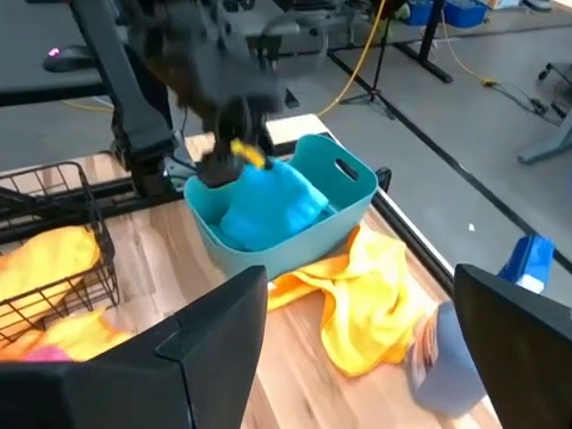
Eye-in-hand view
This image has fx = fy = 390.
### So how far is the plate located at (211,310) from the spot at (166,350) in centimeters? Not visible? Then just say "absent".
absent

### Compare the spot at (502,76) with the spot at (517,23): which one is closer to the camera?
spot at (502,76)

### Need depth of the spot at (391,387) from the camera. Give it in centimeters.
50.1

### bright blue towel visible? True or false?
true

